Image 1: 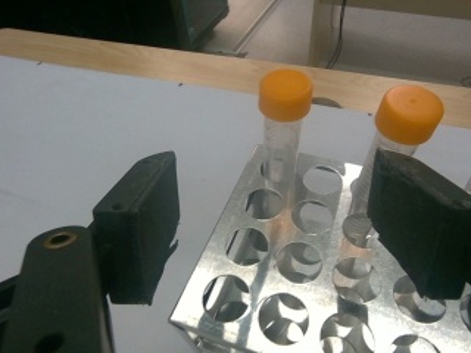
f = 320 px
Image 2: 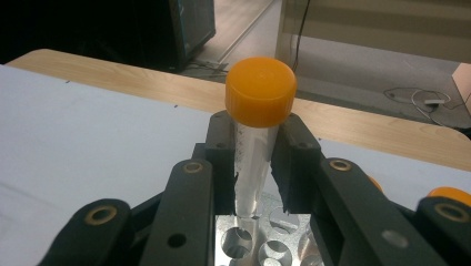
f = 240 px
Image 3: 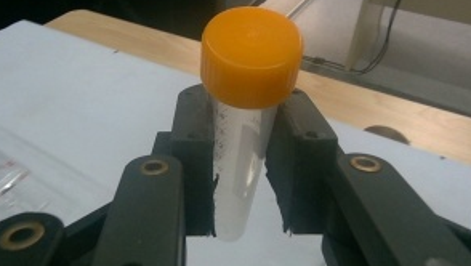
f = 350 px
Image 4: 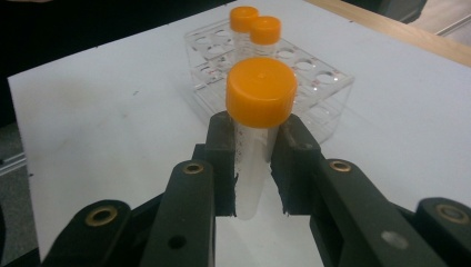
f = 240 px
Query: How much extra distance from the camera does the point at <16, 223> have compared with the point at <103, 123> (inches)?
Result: 22.1
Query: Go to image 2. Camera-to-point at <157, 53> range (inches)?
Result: 56.2
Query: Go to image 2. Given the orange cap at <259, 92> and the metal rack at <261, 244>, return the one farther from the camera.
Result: metal rack
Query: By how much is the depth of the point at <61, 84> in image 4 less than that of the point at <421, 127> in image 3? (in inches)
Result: 2.8
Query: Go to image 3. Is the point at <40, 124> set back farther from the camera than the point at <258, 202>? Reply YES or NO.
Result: YES
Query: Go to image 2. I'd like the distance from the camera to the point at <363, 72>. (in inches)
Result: 67.6
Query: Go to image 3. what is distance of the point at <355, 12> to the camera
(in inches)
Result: 81.6
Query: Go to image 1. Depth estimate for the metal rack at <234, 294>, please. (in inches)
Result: 4.9
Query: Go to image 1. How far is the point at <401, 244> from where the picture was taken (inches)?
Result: 3.2
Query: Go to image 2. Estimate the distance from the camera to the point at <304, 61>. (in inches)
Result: 71.6
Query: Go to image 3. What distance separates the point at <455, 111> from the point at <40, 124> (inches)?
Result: 60.9
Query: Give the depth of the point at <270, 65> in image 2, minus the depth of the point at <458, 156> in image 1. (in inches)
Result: -7.3
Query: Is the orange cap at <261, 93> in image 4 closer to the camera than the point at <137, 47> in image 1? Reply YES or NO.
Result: YES
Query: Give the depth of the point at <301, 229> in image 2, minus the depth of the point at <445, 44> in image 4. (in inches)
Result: -9.4
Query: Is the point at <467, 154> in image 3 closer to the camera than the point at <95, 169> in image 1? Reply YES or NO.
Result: NO
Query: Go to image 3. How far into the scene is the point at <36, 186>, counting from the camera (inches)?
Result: 11.8
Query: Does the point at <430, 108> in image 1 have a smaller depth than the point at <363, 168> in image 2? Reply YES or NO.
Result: YES
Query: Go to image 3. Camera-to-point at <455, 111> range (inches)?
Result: 57.0
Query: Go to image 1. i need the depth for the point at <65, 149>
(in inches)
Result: 11.8
